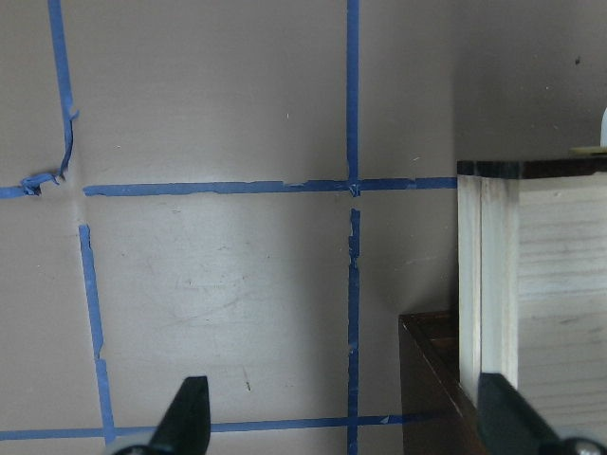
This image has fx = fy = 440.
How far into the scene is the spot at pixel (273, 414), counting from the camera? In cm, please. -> 43.9 cm
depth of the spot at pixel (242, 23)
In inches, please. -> 14.3 in
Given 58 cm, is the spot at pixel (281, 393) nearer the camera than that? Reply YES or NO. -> YES
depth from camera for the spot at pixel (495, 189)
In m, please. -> 0.240 m
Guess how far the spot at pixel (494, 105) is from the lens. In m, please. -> 0.387 m
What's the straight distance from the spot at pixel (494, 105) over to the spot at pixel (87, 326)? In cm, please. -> 42.1 cm
